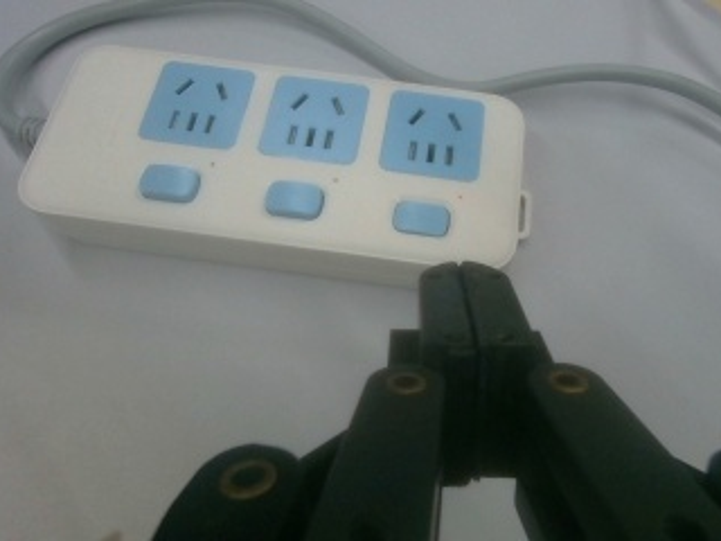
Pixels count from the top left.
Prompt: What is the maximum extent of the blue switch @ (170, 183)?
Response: about 1.9cm

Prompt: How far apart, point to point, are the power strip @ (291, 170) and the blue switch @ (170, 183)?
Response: about 3.9cm

